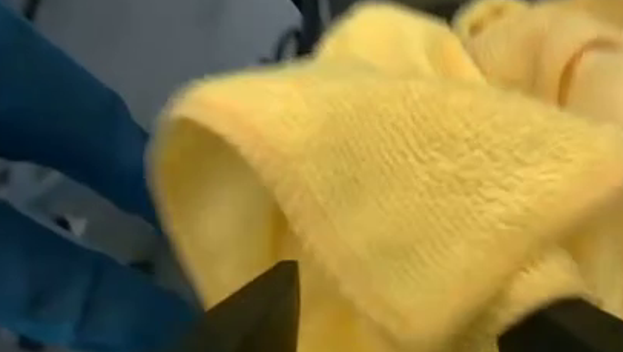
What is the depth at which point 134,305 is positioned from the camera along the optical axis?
36.71 inches

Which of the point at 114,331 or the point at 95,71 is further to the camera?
the point at 95,71

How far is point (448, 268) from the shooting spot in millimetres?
88

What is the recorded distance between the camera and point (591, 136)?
8.9 centimetres

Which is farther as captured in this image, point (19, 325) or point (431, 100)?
point (19, 325)

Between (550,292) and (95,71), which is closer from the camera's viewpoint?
(550,292)

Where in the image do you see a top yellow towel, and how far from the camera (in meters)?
(367,146), 0.096 meters

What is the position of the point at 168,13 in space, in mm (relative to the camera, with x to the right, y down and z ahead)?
(-454, -518, 1650)

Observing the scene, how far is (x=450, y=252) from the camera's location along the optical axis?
0.088 meters

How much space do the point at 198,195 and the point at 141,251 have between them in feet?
4.155

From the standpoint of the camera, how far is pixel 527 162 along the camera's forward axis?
0.089m

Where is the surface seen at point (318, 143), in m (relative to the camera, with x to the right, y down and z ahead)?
(0.002, -0.006, 0.097)

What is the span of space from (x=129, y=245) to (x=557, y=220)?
1372 millimetres

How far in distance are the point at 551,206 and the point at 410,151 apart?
0.028 meters

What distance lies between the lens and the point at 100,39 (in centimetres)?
175.4

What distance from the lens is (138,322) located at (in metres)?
0.943

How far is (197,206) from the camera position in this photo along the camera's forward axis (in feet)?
0.442

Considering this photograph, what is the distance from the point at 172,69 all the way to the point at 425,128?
1.567 meters
